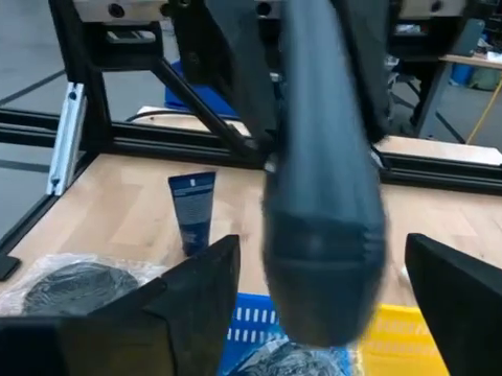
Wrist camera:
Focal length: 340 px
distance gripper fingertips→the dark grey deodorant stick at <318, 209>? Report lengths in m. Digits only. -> 0.017
